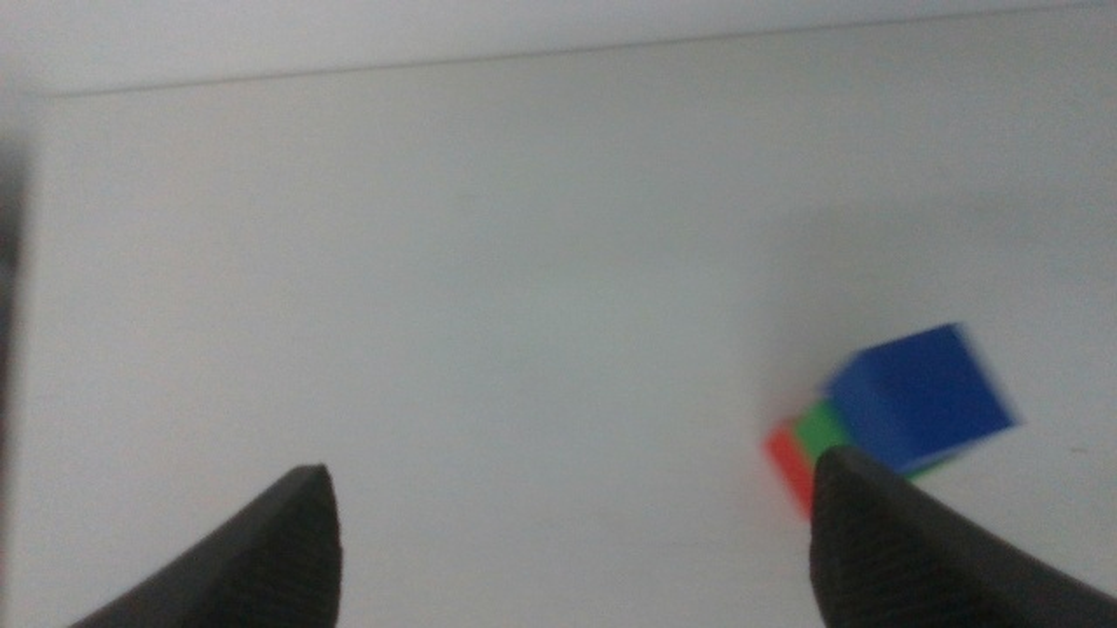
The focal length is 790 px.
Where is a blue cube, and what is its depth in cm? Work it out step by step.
Location: (913, 400)
Edge pixels: (889, 342), (944, 456)
Size in pixels = √((944 - 889)² + (456 - 342)²) = 127 px
True size ≈ 5.1 cm
Distance from the camera = focal length · true size / size in pixels = 790 · 5.1 / 127 = 31.7 cm
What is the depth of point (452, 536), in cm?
45.8
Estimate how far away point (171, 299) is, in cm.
51.5
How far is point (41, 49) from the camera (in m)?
0.53
